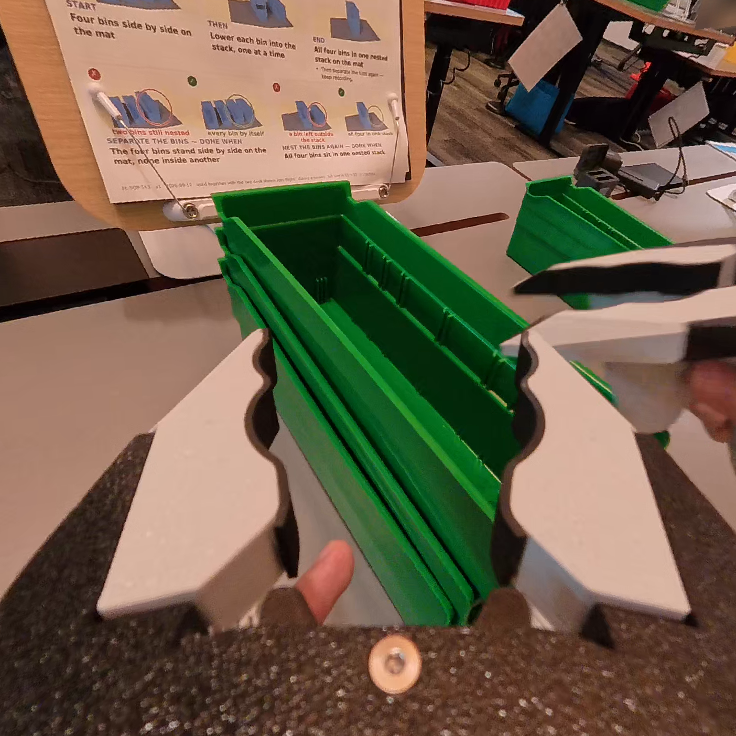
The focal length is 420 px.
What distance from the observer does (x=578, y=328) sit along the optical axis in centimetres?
15.9

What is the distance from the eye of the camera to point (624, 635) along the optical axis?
0.175ft

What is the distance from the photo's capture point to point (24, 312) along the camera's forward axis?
1.326 feet

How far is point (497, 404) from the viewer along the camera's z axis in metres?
0.248

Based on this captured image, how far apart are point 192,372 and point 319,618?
0.781ft

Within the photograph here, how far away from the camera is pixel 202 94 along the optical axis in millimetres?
345

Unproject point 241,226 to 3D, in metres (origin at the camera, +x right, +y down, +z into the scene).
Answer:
(-0.073, -0.084, 0.259)

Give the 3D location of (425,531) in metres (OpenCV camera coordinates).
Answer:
(0.025, 0.066, 0.168)

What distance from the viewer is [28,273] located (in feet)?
1.387

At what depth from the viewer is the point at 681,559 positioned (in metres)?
0.061

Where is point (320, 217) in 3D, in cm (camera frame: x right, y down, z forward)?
(-3.4, -11.5, 32.9)

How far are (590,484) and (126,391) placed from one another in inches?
14.39

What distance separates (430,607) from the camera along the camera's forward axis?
181 mm

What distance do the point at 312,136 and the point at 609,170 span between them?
736 mm

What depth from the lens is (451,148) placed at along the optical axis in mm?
2764

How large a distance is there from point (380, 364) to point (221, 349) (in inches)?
6.30

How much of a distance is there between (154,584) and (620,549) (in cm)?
7.1

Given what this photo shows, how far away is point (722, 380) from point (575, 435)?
115 mm
